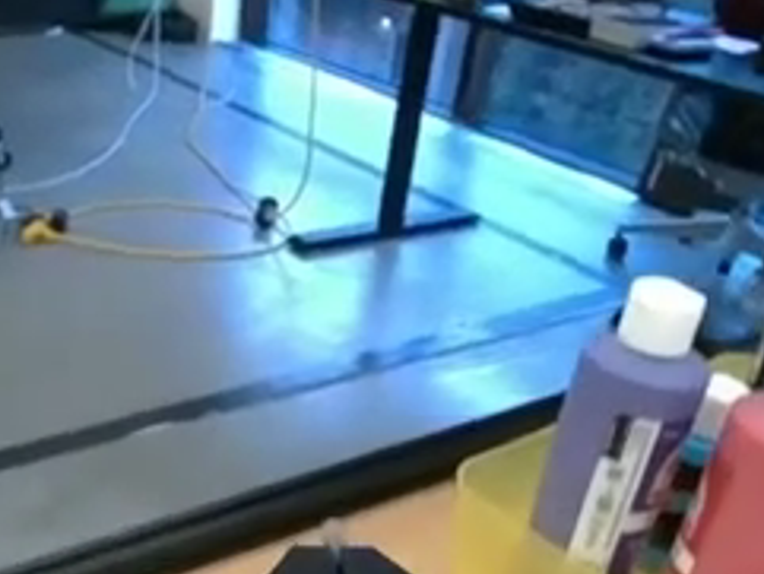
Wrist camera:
If you pull the purple bottle at (641, 375) toward the centre of the photo, on which side of it are you, left or right?
Answer: left
Which way should a virtual pan shift the view, left or right, so that the purple bottle at (641, 375) drifts toward the centre?
Answer: right
